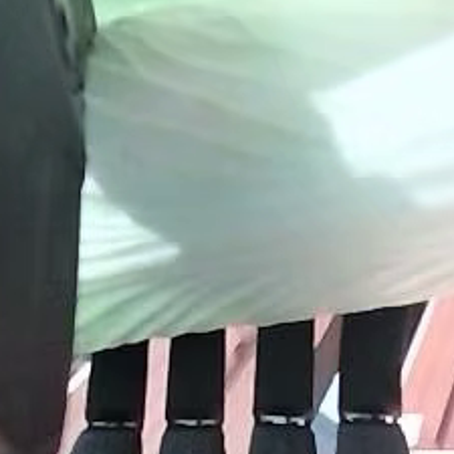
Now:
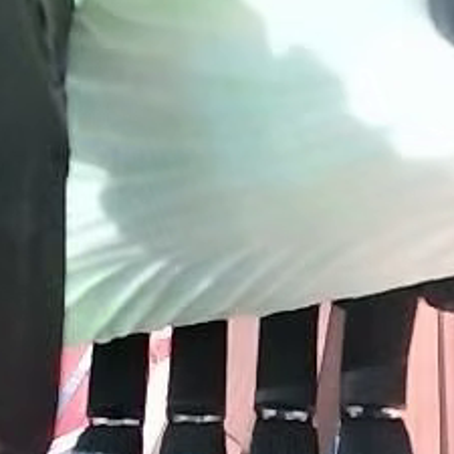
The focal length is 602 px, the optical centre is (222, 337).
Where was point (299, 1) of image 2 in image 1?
out of view
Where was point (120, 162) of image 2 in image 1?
moved
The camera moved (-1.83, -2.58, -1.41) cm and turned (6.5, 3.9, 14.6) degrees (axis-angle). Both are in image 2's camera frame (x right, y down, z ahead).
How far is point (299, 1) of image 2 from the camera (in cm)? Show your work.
In image 1: out of view, so can't triangulate
Depth: about 9.2 cm
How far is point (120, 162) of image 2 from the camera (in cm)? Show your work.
In image 1: it moved, so can't triangulate
Depth: about 9.7 cm
